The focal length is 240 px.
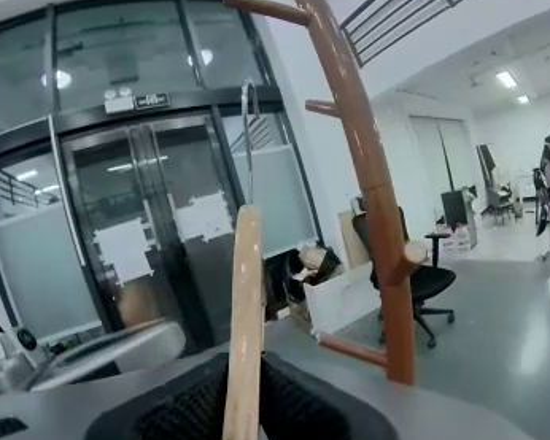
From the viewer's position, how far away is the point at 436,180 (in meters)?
4.607

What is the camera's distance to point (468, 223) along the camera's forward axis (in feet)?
12.627

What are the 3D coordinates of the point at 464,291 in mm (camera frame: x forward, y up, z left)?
(2329, -772, -2181)

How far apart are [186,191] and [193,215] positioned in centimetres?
26.5

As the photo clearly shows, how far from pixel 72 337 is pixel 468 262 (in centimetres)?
520.4

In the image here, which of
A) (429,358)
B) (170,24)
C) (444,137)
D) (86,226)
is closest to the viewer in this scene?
(429,358)

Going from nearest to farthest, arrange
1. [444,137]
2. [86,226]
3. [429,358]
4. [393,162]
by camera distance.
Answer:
[429,358] < [86,226] < [393,162] < [444,137]

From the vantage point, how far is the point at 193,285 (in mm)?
2386

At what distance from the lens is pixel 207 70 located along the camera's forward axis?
108.45 inches

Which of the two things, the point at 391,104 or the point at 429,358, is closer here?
the point at 429,358

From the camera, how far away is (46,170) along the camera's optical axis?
177.3 centimetres

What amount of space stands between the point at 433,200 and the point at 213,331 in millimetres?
4565

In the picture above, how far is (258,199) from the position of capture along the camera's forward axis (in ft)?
9.391

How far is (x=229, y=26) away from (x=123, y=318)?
412.2 centimetres

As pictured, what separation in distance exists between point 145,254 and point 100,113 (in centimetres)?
156.4

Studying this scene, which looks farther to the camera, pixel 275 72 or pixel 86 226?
pixel 275 72

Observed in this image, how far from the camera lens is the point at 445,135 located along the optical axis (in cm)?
508.0

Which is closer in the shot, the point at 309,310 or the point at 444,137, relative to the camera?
the point at 309,310

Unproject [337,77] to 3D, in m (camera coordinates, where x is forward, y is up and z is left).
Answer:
(0.219, 0.141, -0.064)

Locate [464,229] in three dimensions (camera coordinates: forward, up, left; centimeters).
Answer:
(376.4, -12.6, -339.5)

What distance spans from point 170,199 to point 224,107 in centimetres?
128.4

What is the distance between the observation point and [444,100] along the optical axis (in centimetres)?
418.3

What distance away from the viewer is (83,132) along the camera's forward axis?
76.76 inches
